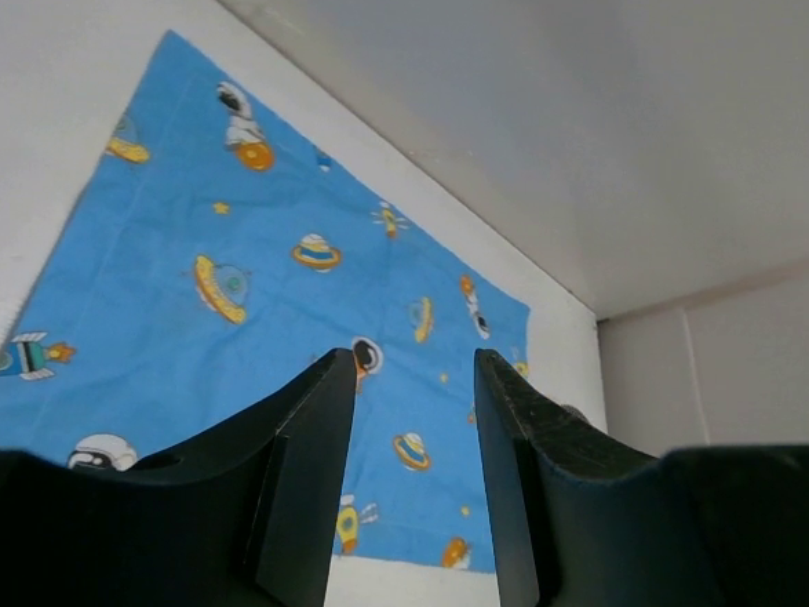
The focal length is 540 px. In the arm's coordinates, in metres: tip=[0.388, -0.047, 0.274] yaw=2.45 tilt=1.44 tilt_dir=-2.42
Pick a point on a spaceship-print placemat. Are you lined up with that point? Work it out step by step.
Spaceship-print placemat: pixel (222, 255)
Spot straight below the gripper: (62, 465)
Offset right in the picture ≈ 0.064 m
Offset up in the picture ≈ 0.166 m
Picture right, in the arm's axes = (cos(yaw), sin(yaw)) = (cos(2.45), sin(2.45)) = (-0.770, 0.638)
Picture up, in the arm's axes = (-sin(yaw), cos(yaw)) = (-0.638, -0.770)
Move = offset right * picture right + offset up * picture up = 0.064 * (-0.770, 0.638) + 0.166 * (-0.638, -0.770) = (-0.155, -0.087) m
New position = tip + move = (0.388, -0.047) + (-0.155, -0.087) = (0.233, -0.134) m
Length of the move = sqrt((-0.155)^2 + (-0.087)^2) = 0.178 m
Lined up (within 0.02 m)? 0.178 >= 0.02, so no
